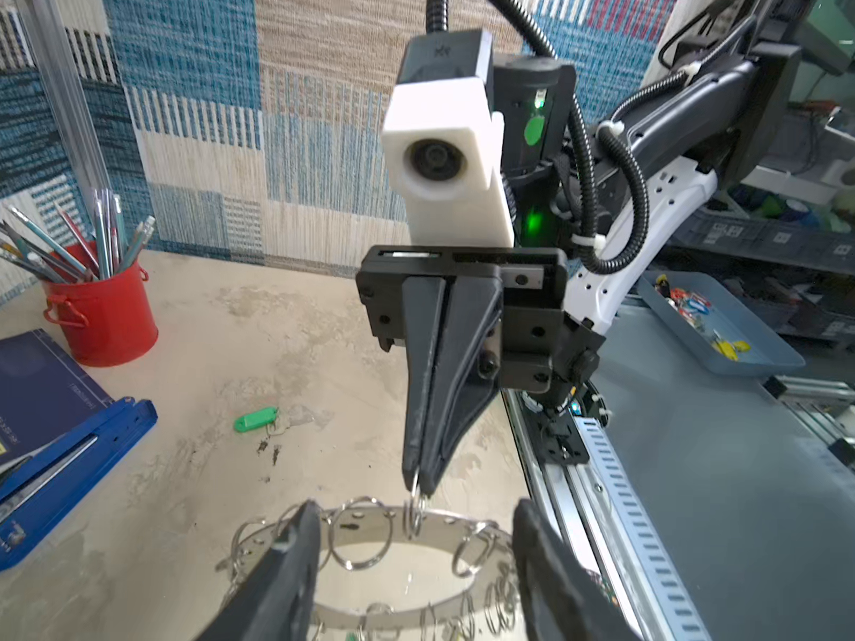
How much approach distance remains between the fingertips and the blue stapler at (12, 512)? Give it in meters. About 0.133 meters.
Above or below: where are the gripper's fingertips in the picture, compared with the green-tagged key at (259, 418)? Below.
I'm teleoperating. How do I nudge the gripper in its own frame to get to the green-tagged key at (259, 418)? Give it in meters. Left 0.180 meters, down 0.212 meters, forward 0.267 meters.
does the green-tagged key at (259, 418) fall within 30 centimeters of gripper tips No.
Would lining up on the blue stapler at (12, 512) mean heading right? No.
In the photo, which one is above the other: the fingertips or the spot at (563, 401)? The spot at (563, 401).
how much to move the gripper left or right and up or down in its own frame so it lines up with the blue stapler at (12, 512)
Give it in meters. Left 0.323 meters, down 0.182 meters.
